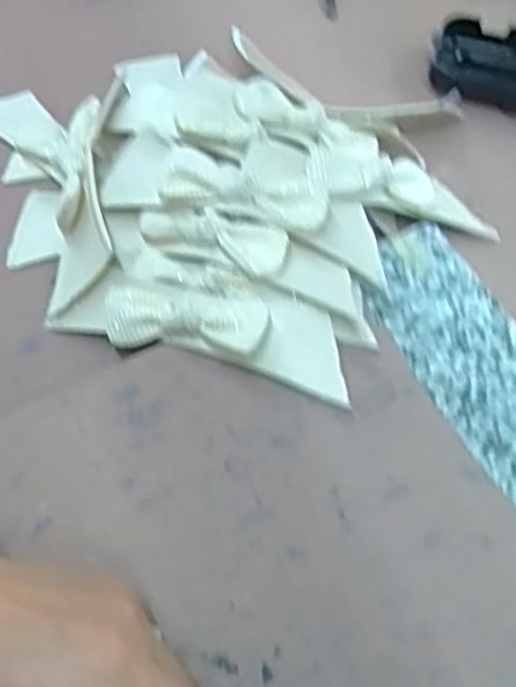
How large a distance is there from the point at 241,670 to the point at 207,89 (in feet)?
0.942

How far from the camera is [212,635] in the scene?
31.5 centimetres

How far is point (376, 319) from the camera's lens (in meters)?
0.391

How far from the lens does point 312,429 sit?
1.171 ft

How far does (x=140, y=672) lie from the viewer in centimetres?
24.4

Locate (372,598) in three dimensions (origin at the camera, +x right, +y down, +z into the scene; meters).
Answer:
(0.046, 0.106, 0.329)

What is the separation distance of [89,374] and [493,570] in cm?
19.7

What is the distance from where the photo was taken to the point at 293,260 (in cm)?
37.3

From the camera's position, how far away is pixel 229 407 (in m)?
0.359

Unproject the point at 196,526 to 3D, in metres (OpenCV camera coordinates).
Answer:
(-0.027, 0.079, 0.332)

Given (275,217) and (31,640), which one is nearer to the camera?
(31,640)

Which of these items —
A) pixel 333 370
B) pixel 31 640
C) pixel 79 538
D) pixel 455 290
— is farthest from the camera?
pixel 455 290

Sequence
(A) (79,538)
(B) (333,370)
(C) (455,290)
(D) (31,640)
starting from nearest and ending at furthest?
(D) (31,640) → (A) (79,538) → (B) (333,370) → (C) (455,290)

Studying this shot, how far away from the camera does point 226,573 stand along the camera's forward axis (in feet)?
1.068

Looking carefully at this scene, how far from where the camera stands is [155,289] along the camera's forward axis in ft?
1.224

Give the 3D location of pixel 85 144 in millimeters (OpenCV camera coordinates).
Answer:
(-94, -108, 404)

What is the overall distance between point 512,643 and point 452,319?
0.489 ft

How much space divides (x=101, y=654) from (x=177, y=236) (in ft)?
0.685

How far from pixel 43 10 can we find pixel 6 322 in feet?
0.752

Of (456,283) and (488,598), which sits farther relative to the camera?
(456,283)

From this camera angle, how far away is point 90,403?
352 mm

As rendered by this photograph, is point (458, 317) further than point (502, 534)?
Yes

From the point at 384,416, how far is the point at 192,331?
0.317 ft
